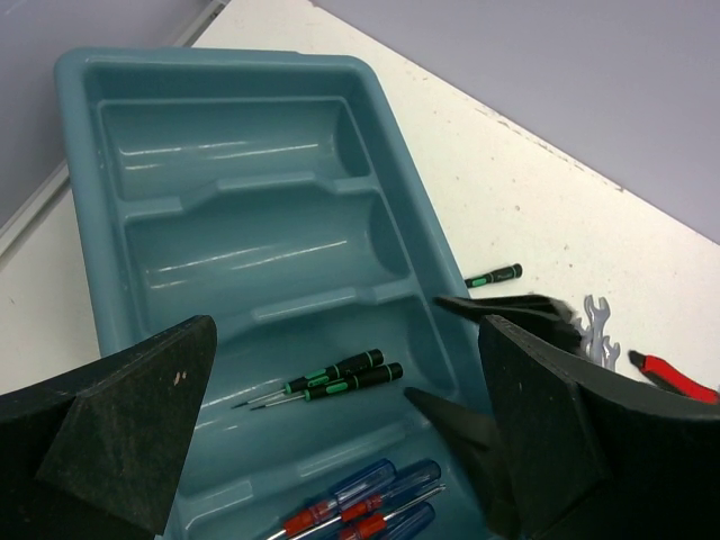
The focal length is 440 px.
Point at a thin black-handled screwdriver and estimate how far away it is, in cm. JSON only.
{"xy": [384, 374], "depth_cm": 42.3}
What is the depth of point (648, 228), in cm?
70.0
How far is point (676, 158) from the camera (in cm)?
64.5
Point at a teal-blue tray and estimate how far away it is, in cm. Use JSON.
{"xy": [249, 191], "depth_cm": 39.3}
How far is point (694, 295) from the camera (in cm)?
67.9
